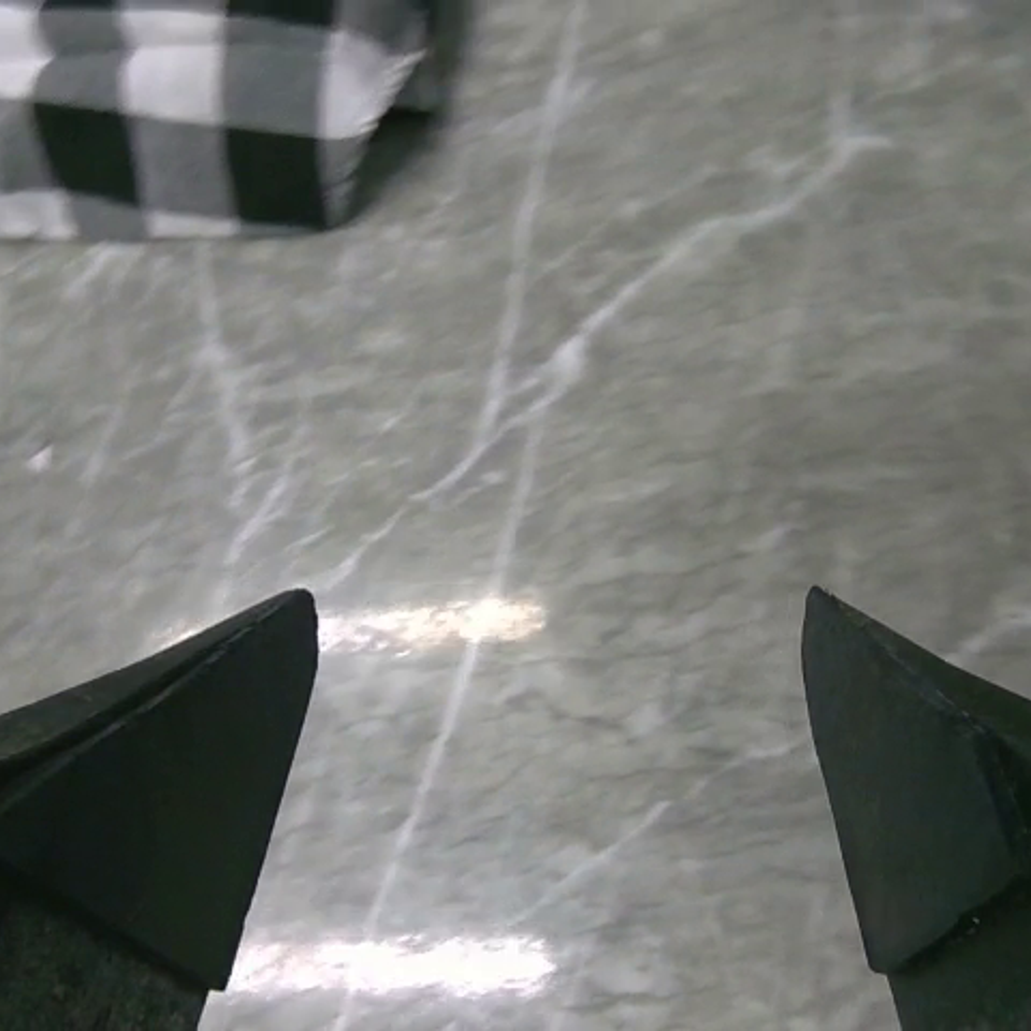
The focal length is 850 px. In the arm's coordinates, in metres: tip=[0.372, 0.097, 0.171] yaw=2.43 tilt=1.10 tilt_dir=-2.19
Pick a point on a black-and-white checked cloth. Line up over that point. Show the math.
Black-and-white checked cloth: at (39, 119)
Where the gripper would land: (653, 659)
Offset right in the image ~ -0.239 m
Offset up in the image ~ 0.215 m
Image right, in the arm's axes = (cos(yaw), sin(yaw)) = (cos(2.43), sin(2.43)) = (-0.757, 0.653)
Image up, in the arm's axes = (-sin(yaw), cos(yaw)) = (-0.653, -0.757)
Move = offset right * image right + offset up * image up = -0.239 * (-0.757, 0.653) + 0.215 * (-0.653, -0.757) = (0.041, -0.319) m
New position = tip + move = (0.372, 0.097) + (0.041, -0.319) = (0.413, -0.222) m
Length of the move = sqrt(0.041**2 + (-0.319)**2) = 0.322 m
Lined up already (within 0.02 m)? 0.322 >= 0.02, so no
